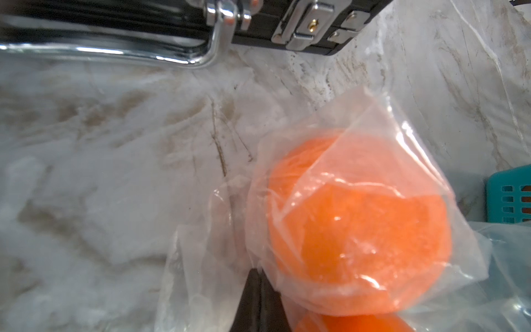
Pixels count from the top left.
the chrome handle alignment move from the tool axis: left by 8.8 centimetres, up by 9.8 centimetres
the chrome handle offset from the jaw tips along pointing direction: 3.4 centimetres
